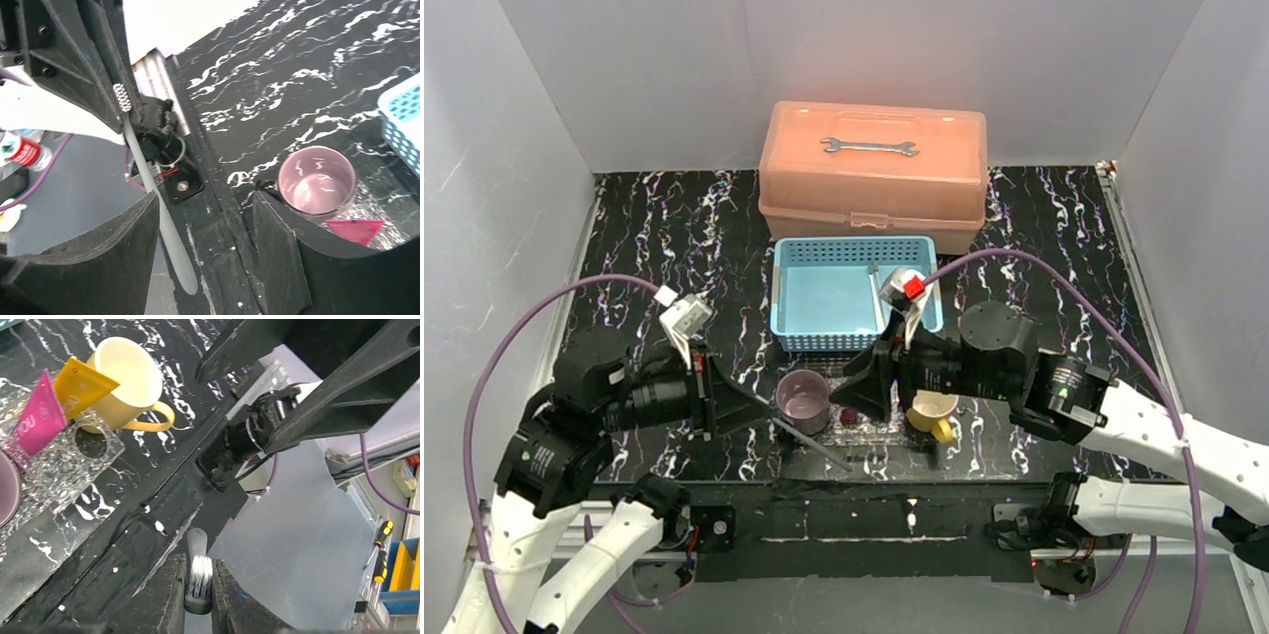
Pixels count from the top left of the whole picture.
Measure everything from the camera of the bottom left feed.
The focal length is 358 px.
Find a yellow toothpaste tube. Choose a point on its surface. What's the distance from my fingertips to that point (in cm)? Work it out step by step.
Where the fingertips would meet: at (197, 562), depth ≈ 14.9 cm
Yellow toothpaste tube: at (83, 382), depth ≈ 30.9 cm
Ahead = object depth − fingertip depth = 30.9 − 14.9 = 16.0 cm
Right of the fingertips ≈ -10.2 cm
Down from the fingertips ≈ -13.7 cm
Straight-line distance = √(ahead² + right² + down²) = √(16.0² + (-10.2)² + (-13.7)²) = 23.4 cm
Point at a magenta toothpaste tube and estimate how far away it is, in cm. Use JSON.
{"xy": [39, 421], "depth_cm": 28.8}
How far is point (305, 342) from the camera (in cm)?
22.3
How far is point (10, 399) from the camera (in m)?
0.40
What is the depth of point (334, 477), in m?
0.86
